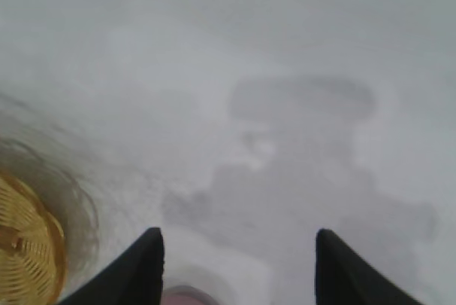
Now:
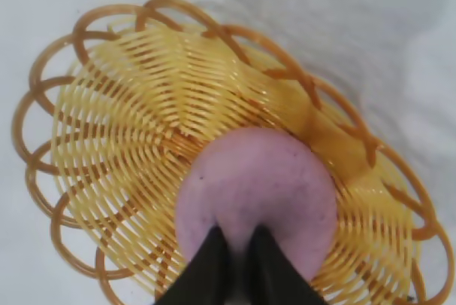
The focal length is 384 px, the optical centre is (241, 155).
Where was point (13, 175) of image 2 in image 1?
out of view
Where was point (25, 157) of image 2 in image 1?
out of view
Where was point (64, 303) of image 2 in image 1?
out of view
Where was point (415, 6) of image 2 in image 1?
[44, 94]
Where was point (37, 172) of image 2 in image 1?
out of view
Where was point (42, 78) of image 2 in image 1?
out of view
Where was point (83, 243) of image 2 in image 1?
out of view
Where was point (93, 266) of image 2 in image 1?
out of view
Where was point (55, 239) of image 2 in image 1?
out of view
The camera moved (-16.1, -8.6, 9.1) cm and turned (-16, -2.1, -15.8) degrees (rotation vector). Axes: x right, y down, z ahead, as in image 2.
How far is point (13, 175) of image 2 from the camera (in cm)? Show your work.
Match in image 1: out of view, so can't triangulate
Estimated depth ~ 20.7 cm
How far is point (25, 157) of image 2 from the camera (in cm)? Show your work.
Match in image 1: out of view, so can't triangulate
Estimated depth ~ 20.2 cm
